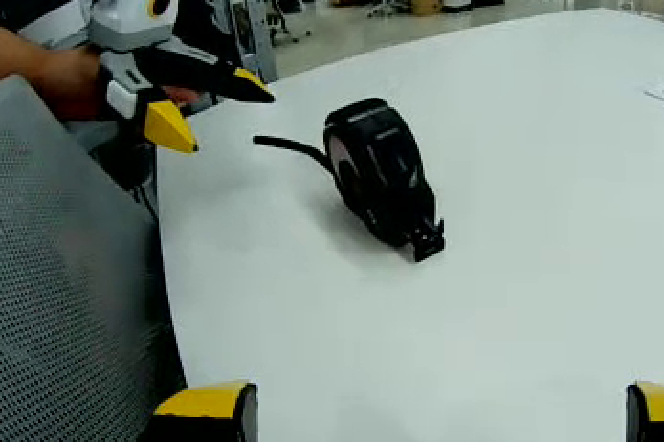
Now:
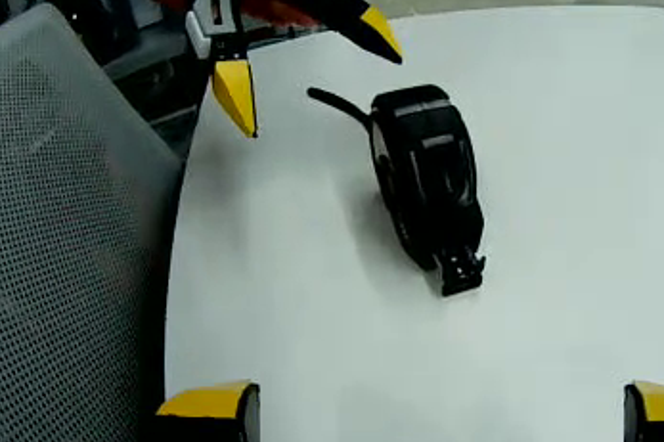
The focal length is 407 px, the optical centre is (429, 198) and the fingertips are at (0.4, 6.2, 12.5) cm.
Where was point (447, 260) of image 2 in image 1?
[413, 233]
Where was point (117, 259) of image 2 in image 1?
[115, 302]
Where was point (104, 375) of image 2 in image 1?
[120, 408]
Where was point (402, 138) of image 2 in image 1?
[358, 139]
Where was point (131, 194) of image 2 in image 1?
[115, 244]
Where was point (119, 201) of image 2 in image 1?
[107, 250]
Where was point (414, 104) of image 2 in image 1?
[361, 112]
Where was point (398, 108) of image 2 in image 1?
[350, 117]
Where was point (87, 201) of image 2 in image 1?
[76, 254]
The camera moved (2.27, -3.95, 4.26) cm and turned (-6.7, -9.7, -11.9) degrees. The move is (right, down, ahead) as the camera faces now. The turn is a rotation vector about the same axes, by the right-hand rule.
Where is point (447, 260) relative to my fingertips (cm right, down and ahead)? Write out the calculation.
Same point in image 1: (413, 233)
Lens distortion: small
With the camera's turn undone = (413, 233) rotated by (6.7, 9.7, 11.9) degrees = (480, 189)
Parallax in y = 189 - 260 = -71 px
Pixels from centre = 189 - 198 = -9 px
Depth = (focal length * move down - pixels from centre * move ahead) / parallax = (407 * (-3.95) - (-9) * 4.26) / (-71) = (-1607.65 - (-38.34)) / (-71) = -1569.31 / (-71) = 22.1 cm
Right of the camera = (x - centre x) * depth / focal length = (447 - 429) * 22.1 / 407 = 1.0 cm
Down from the camera = (y - centre y) * depth / focal length = (260 - 198) * 22.1 / 407 = 3.4 cm
From the fingertips = (right, down, depth) - fingertips = (1.0, 3.4, 22.1) - (0.4, 6.2, 12.5) = (0.6, -2.8, 9.6) cm
Would closing now pinch that exact spot? no
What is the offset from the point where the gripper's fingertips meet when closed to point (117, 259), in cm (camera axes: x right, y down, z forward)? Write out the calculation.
Same point in image 1: (115, 302)
Lens distortion: noticeable, but triangulation still works here
With the camera's turn undone = (115, 302) rotated by (6.7, 9.7, 11.9) degrees = (208, 193)
Parallax in x = 208 - 117 = 91 px
Pixels from centre = 208 - 429 = -221 px
Depth = (focal length * move right - pixels from centre * move ahead) / parallax = (407 * 2.27 - (-221) * 4.26) / 91 = (923.89 - (-941.46)) / 91 = 1865.35 / 91 = 20.5 cm
Right of the camera: about -20.3 cm
Down from the camera: about 4.0 cm
From the fingertips = (right, down, depth) - fingertips = (-20.3, 4.0, 20.5) - (0.4, 6.2, 12.5) = (-20.7, -2.2, 8.0) cm
Would closing now pinch that exact spot? no
